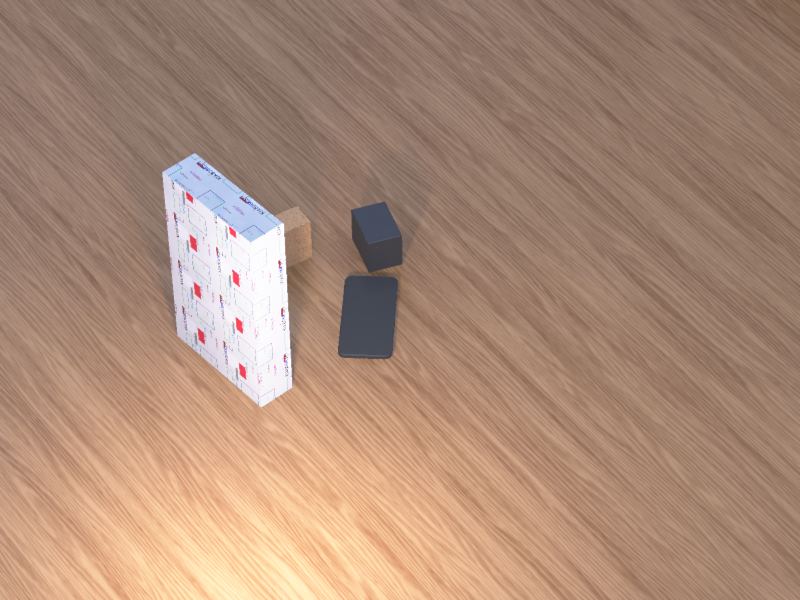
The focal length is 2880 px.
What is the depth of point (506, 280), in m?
4.158
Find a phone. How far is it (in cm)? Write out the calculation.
Pixel: (368, 317)
Opposite edges: (341, 315), (394, 319)
Apparent size = sqrt((394 - 341)^2 + (319 - 315)^2) = 53 px
Real size ≈ 7.6 cm
Distance = focal length * real size / apparent size = 2880 * 7.6 / 53 = 413.0 cm
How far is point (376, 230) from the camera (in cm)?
414.8
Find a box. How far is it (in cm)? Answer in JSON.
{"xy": [228, 278], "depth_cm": 386.5}
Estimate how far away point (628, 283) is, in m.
4.152
